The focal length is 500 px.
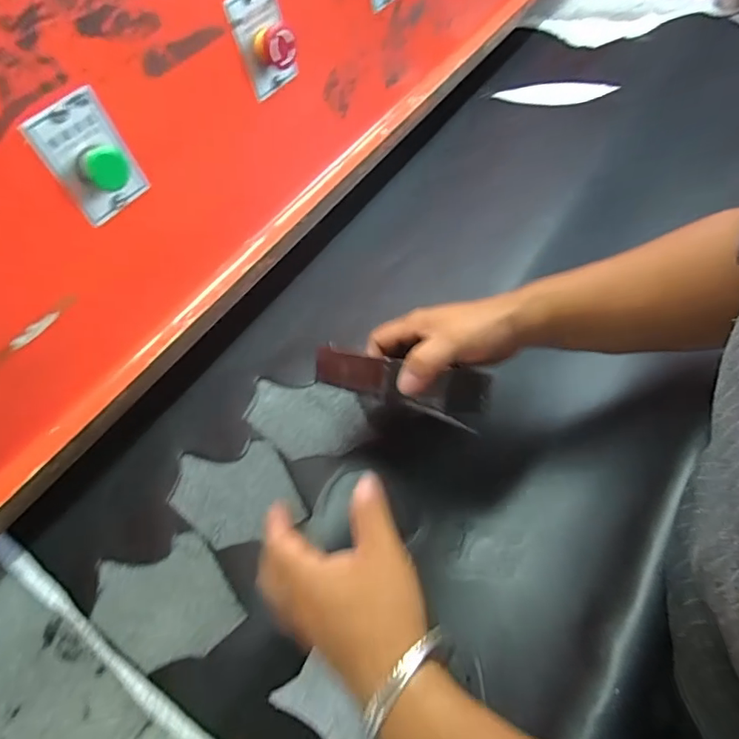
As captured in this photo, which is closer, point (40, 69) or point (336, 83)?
point (40, 69)

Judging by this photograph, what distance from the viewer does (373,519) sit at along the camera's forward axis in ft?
1.022

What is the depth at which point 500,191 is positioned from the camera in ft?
2.221

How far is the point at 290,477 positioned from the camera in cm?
46.9

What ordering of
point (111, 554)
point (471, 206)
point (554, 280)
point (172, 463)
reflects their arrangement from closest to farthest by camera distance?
point (554, 280)
point (111, 554)
point (172, 463)
point (471, 206)

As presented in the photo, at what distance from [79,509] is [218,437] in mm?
142

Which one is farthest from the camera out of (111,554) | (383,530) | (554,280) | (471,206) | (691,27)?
(691,27)

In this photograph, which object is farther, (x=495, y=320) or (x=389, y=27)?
(x=389, y=27)

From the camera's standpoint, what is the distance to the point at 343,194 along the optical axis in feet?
2.086

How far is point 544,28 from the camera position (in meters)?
0.909

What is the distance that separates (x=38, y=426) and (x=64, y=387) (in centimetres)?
4.0

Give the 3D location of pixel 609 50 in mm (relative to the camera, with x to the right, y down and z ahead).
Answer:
(391, -521, 817)

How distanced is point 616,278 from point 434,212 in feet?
1.116

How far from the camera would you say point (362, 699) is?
0.252 metres

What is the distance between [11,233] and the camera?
380mm

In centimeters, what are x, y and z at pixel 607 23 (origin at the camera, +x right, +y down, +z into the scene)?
(40.6, -59.1, 85.2)

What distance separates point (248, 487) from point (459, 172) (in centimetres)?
51.7

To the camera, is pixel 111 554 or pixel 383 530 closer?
pixel 383 530

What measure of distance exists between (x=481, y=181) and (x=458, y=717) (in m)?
0.634

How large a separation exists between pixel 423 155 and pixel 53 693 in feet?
2.412

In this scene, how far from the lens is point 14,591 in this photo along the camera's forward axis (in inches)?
17.54

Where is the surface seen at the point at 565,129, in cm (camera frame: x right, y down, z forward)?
(28.6, -35.0, 73.0)

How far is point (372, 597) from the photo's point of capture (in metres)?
0.277
